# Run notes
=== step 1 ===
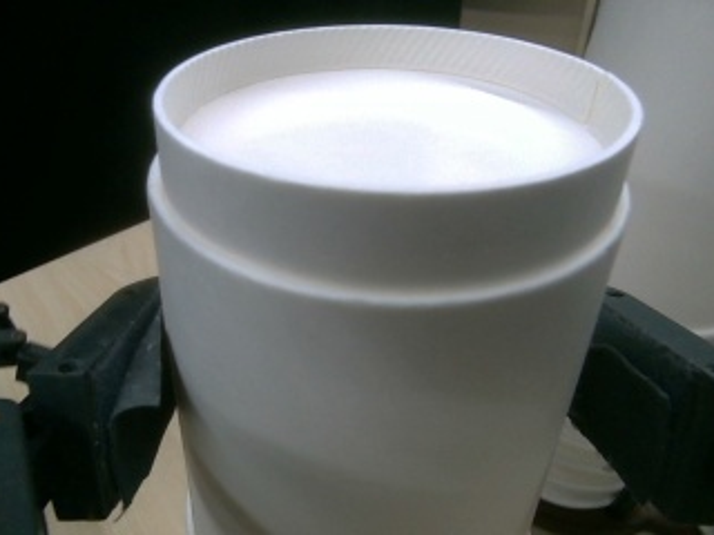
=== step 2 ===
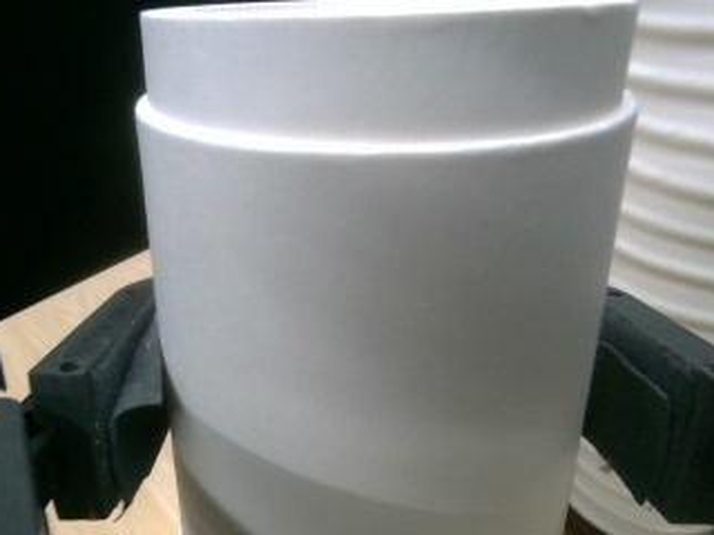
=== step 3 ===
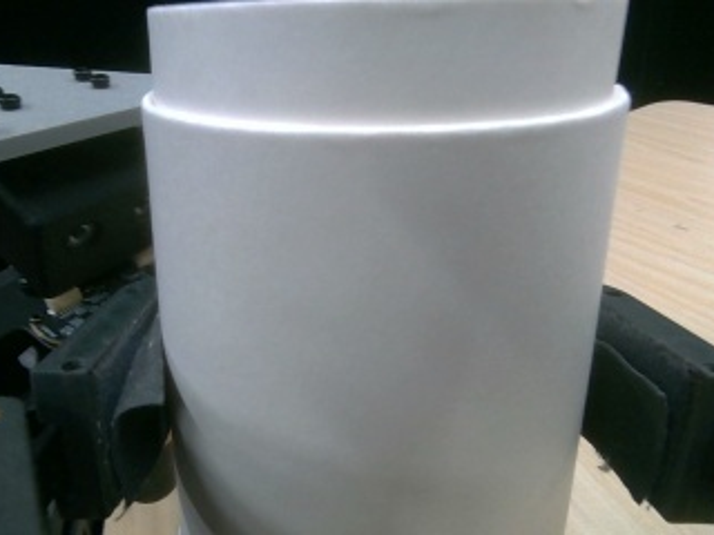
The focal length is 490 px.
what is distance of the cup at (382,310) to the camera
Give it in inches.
2.0
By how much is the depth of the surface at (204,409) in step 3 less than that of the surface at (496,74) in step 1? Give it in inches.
0.9
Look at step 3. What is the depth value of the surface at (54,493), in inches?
2.4
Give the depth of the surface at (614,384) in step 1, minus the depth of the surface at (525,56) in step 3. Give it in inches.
1.3
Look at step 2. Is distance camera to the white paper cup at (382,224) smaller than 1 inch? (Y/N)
N
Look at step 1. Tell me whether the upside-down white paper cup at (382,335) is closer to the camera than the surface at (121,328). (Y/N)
Y
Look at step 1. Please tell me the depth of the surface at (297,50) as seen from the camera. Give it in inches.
3.3
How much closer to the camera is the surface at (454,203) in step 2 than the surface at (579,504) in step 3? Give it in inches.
6.2
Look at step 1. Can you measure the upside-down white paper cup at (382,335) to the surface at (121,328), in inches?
1.7
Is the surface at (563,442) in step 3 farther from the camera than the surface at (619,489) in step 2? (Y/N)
N
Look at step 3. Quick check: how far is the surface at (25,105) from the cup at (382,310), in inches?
4.6
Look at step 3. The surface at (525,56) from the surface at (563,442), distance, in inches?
2.1
